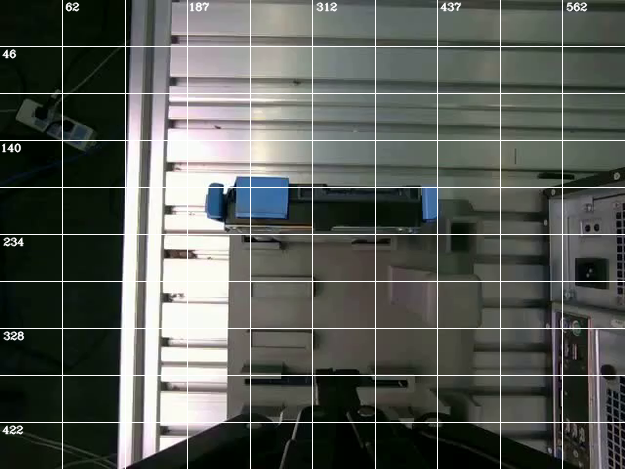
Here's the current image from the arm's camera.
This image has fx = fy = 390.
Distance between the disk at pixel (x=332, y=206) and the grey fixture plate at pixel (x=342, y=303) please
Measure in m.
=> 0.162 m.
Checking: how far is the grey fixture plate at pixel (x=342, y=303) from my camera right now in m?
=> 0.341 m.
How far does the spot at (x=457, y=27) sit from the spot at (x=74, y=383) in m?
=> 1.344 m.
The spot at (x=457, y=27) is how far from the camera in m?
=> 0.358 m.
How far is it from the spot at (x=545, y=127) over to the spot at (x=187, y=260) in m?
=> 0.353 m.
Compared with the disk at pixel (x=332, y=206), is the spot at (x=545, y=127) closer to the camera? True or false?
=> False.
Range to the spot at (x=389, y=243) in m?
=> 0.339 m.
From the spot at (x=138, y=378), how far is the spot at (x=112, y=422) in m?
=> 1.032 m.
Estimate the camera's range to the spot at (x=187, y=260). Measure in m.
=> 0.352 m.
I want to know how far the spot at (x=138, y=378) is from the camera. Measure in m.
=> 0.350 m.
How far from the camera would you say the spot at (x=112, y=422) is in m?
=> 1.172 m.
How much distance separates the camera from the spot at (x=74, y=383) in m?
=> 1.172 m.
